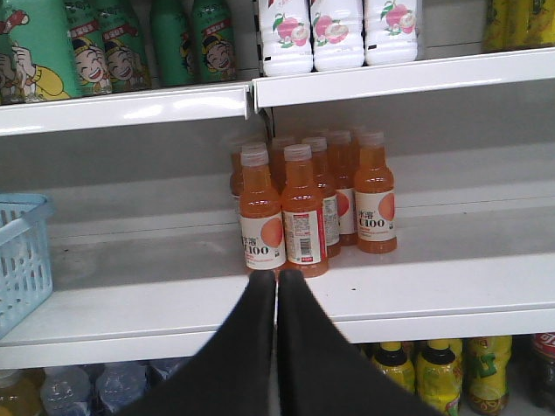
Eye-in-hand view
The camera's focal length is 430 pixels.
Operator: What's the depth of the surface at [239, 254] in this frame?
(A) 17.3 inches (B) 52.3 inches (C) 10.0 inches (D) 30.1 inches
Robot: (D) 30.1 inches
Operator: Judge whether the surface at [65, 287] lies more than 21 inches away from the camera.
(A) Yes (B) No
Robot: (A) Yes
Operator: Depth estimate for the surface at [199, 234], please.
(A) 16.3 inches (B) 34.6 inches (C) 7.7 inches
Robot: (B) 34.6 inches
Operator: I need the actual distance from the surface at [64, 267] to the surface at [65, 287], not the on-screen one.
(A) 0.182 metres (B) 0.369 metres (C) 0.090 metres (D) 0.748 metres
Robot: (C) 0.090 metres
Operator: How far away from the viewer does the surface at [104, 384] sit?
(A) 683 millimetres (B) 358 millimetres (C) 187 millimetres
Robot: (A) 683 millimetres
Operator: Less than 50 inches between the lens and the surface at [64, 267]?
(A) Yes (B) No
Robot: (A) Yes
